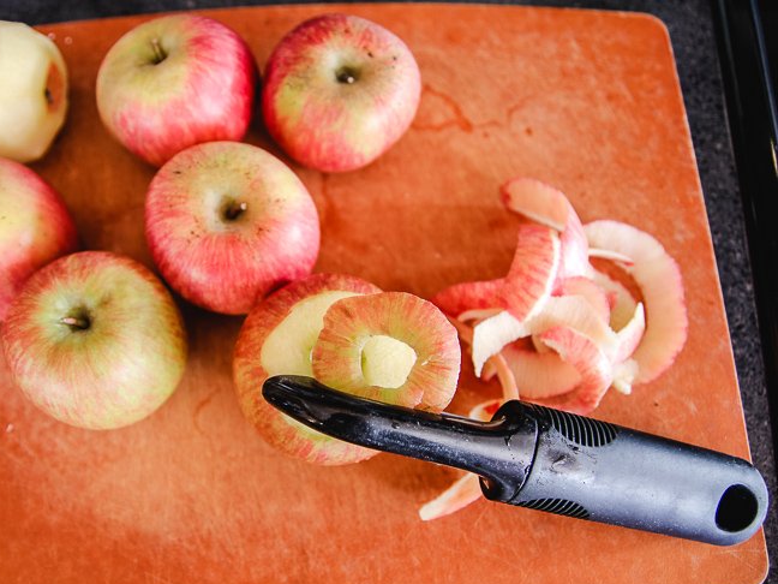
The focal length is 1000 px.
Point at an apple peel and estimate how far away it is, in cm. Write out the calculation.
Pixel: (652, 291)
Endpoints: (626, 224), (672, 362)
Size in the image = √((672 - 626)² + (362 - 224)²) = 145 px
Physical size ≈ 6.4 cm
Depth = focal length · physical size / size in the image = 1000 · 6.4 / 145 = 44.1 cm
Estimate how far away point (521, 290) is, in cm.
40.9
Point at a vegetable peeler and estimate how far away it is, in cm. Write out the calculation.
Pixel: (554, 462)
Endpoints: (262, 393), (762, 508)
Size in the image = √((762 - 262)² + (508 - 393)²) = 513 px
Physical size ≈ 18.7 cm
Depth = focal length · physical size / size in the image = 1000 · 18.7 / 513 = 36.5 cm
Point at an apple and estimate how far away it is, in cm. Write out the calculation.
Pixel: (291, 356)
Endpoints: (288, 454), (295, 281)
Size in the image = √((295 - 288)² + (454 - 281)²) = 173 px
Physical size ≈ 6.7 cm
Depth = focal length · physical size / size in the image = 1000 · 6.7 / 173 = 38.7 cm
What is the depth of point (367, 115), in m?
0.416
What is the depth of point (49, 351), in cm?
38.0
